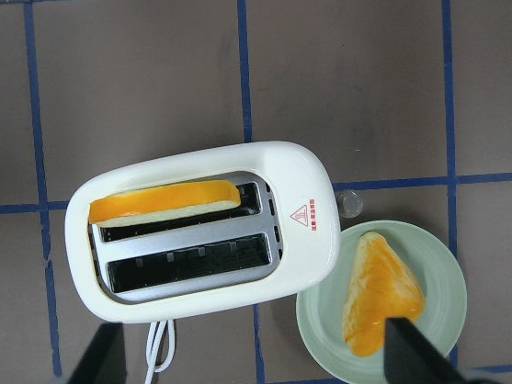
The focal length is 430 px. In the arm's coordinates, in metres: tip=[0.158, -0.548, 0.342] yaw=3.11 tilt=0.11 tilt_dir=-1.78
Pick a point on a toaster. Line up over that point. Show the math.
Toaster: at (264, 250)
Going straight down, the gripper lands at: (230, 242)
Gap right in the image ≈ 0.026 m
Gap up in the image ≈ -0.006 m
Image right, in the arm's axes = (cos(yaw), sin(yaw)) = (cos(3.11), sin(3.11)) = (-1.000, 0.032)
Image up, in the arm's axes = (-sin(yaw), cos(yaw)) = (-0.032, -1.000)
Move = gap right × image right + gap up × image up = 0.026 × (-1.000, 0.032) + (-0.006) × (-0.032, -1.000) = (-0.026, 0.007) m
Target = tip + move = (0.158, -0.548) + (-0.026, 0.007) = (0.132, -0.541) m
Length of the move = √((-0.026)² + 0.007²) = 0.027 m
Lined up before the move (within 0.02 m)? 0.027 ≥ 0.02, so no
